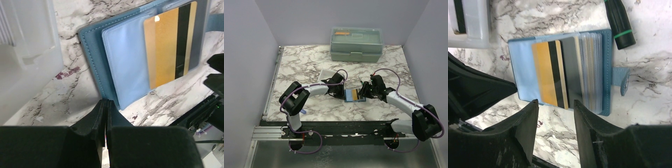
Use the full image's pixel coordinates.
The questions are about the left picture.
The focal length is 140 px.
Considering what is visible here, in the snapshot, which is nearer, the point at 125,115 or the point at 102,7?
the point at 102,7

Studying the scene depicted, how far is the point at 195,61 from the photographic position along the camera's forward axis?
0.566 ft

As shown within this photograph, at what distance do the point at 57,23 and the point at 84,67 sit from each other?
1.63 inches

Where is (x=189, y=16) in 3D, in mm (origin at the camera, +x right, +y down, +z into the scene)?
(74, -67, 131)

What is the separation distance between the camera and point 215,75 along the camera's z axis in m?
0.126

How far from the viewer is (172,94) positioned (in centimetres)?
23.6

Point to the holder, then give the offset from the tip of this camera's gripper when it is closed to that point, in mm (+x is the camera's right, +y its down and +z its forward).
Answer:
(94, 56), offset (-9, -44, -31)

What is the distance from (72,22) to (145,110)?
164 mm

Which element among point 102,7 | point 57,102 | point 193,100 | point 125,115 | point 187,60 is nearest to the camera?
point 102,7

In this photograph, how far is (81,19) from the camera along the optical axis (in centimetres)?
10.4

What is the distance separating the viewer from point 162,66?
0.155 meters

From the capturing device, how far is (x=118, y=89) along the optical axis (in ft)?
0.469

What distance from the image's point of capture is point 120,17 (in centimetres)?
11.3

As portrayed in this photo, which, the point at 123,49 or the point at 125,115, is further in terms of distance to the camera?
the point at 125,115

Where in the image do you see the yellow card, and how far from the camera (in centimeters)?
(164, 49), 14.2 centimeters

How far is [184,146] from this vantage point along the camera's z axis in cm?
3.0

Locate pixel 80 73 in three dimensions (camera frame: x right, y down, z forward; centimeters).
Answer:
(-3.0, -1.1, 12.6)

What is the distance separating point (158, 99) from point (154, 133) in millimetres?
197

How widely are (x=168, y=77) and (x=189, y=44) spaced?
43 millimetres
